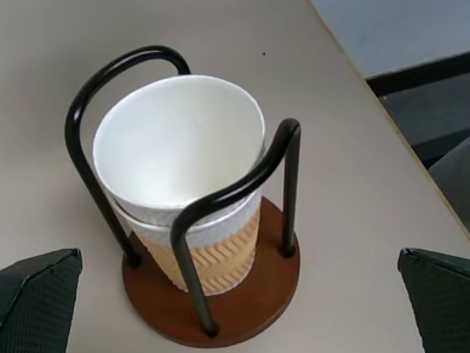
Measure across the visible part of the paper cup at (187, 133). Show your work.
Physical size ≈ 6.9 cm
Endpoints: (106, 188), (248, 93)
Apparent size = √((248 − 106)² + (188 − 93)²) = 171 px
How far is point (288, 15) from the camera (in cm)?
39.6
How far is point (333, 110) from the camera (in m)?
0.338
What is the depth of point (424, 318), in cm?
9.4
